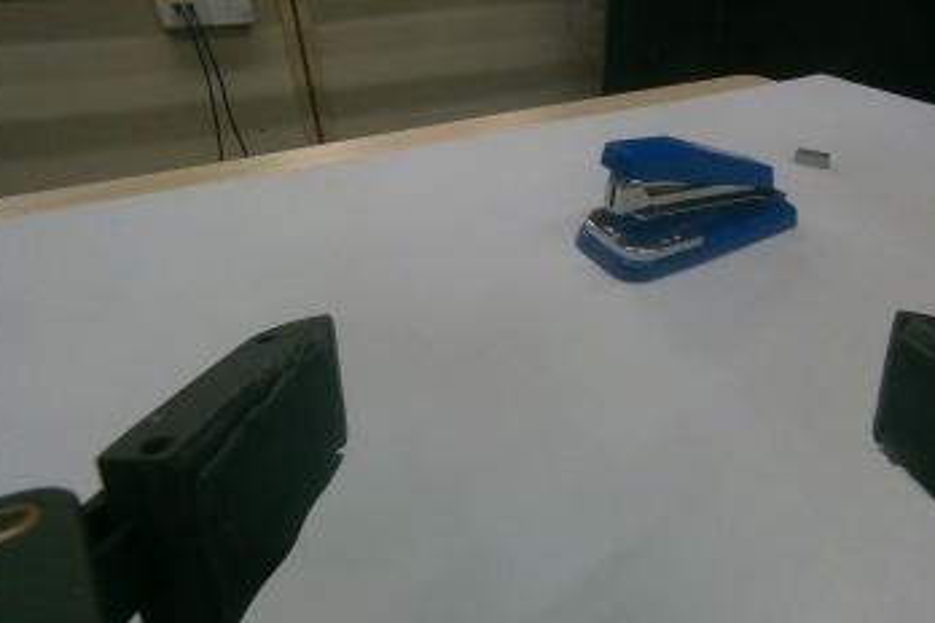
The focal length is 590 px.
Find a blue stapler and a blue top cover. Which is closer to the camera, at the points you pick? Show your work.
Blue stapler: pixel (694, 202), depth ≈ 31.8 cm
Blue top cover: pixel (659, 159), depth ≈ 28.6 cm
Depths: 28.6 < 31.8
Answer: blue top cover
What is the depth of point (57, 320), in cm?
26.1
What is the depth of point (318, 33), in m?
1.34
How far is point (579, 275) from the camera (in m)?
0.30
